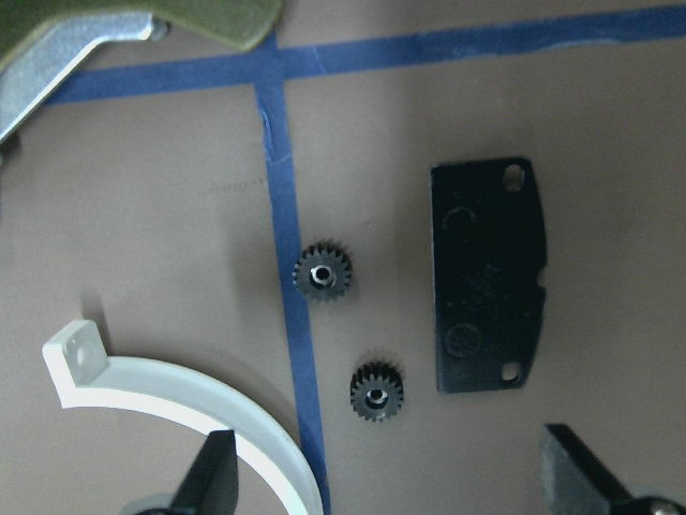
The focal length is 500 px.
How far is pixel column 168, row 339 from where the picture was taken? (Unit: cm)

Approx. 20.4 cm.

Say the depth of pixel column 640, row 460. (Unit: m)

Approx. 0.215 m.

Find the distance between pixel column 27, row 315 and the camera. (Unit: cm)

Approx. 20.3 cm.

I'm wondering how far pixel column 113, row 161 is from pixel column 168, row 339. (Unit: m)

Approx. 0.073 m.

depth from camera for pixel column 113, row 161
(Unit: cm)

Approx. 18.4 cm.

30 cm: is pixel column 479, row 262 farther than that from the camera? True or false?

False.

